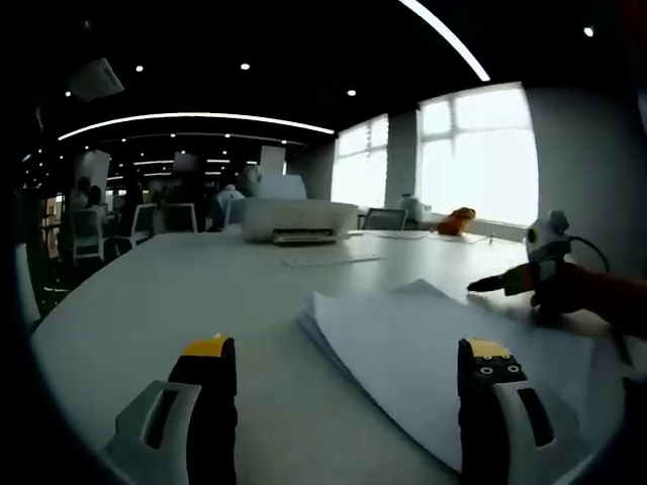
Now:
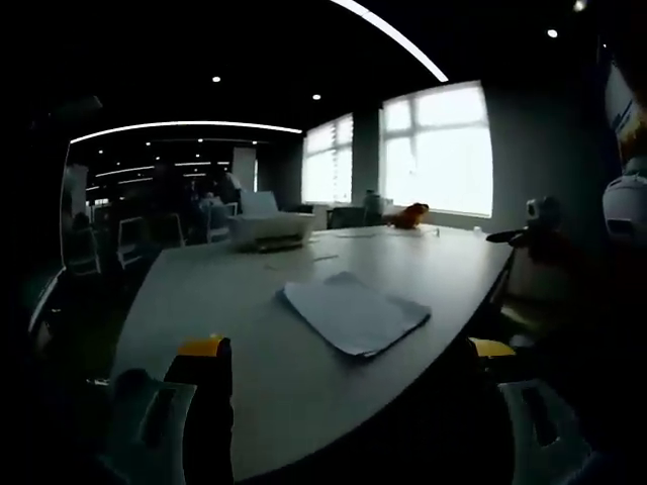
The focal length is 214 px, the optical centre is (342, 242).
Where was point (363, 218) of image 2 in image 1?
[403, 221]
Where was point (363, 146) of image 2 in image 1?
[399, 146]
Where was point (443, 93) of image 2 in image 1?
[484, 94]
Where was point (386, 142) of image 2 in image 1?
[424, 145]
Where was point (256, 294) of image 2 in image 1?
[250, 312]
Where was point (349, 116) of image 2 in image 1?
[384, 117]
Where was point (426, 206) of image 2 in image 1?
[473, 211]
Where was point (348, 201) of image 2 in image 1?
[381, 206]
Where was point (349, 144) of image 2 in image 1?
[384, 147]
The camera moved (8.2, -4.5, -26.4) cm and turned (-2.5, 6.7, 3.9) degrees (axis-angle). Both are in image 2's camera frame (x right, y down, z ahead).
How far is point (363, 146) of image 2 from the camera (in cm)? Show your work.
Match in image 1: (399, 146)
Lens distortion: too large to triangulate
Estimated depth ≈ 332.6 cm
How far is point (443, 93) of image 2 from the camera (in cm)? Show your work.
Match in image 1: (484, 94)
Lens distortion: too large to triangulate
Estimated depth ≈ 211.3 cm
